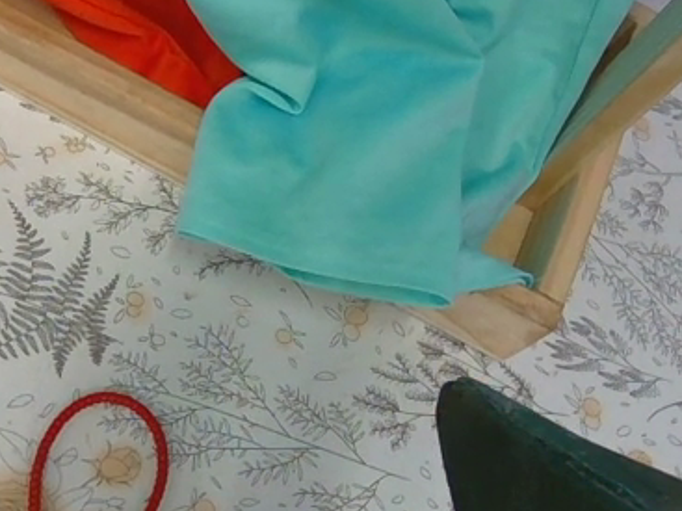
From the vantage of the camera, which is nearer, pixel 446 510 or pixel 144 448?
pixel 144 448

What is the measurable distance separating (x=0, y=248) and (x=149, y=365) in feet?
0.314

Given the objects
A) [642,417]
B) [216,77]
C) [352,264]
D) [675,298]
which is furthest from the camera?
[675,298]

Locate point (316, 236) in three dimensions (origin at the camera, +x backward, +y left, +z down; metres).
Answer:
(-0.364, 0.012, -0.008)

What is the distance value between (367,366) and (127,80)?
18.8 cm

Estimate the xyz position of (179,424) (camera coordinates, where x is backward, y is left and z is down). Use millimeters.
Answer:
(-377, 78, 82)

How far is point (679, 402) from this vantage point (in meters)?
0.477

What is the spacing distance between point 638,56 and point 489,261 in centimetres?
11.6

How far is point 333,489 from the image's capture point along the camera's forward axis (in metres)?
0.390

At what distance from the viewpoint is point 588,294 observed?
487 millimetres

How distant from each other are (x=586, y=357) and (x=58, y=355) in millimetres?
287

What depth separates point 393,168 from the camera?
0.384 m

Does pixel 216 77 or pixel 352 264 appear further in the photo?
pixel 216 77

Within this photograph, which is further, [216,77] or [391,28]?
[216,77]

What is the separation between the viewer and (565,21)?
0.436 m

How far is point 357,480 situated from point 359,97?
0.614 feet

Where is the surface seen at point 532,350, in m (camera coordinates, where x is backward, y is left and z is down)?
(-0.460, -0.102, 0.053)

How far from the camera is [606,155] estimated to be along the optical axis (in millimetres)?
454

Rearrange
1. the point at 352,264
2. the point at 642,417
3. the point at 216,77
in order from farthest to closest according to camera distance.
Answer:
the point at 642,417, the point at 216,77, the point at 352,264

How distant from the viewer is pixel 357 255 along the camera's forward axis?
0.363 meters

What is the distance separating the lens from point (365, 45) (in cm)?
40.9

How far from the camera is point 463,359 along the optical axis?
44.4cm

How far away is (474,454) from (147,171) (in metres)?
0.329
